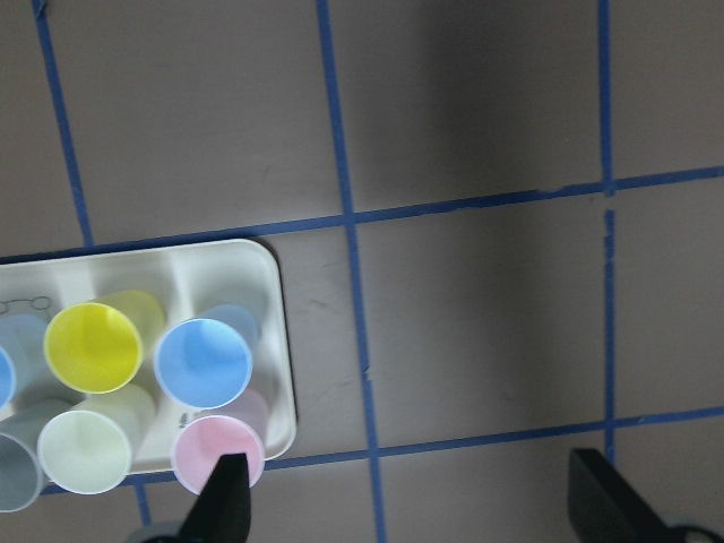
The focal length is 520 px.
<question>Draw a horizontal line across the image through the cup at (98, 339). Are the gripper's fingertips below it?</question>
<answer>Yes.</answer>
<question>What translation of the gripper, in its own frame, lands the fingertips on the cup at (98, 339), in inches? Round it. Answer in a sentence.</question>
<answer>Move 9 inches left, 1 inch down and 10 inches forward.</answer>
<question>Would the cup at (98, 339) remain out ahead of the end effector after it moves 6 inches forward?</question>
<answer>yes</answer>
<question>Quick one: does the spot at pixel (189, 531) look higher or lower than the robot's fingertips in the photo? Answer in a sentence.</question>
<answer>The spot at pixel (189, 531) is lower in the photo.</answer>
